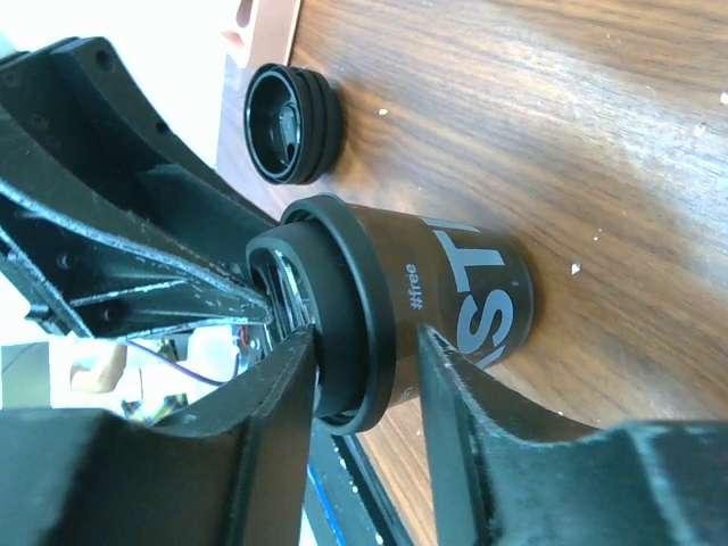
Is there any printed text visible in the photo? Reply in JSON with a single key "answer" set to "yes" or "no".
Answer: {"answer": "yes"}
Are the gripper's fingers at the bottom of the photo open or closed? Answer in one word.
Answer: Open
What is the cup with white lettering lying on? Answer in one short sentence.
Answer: The cup is lying on a brown wooden table.
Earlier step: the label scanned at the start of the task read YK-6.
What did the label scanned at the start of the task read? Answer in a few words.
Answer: It read YK-6.
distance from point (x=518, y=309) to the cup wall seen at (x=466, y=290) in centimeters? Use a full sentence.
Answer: Point (x=518, y=309) and the cup wall seen at (x=466, y=290) sit about 3.4 cm from each other.
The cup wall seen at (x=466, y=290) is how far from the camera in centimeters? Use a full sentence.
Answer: In this image, the depth of the cup wall seen at (x=466, y=290) is roughly 16.4 cm.
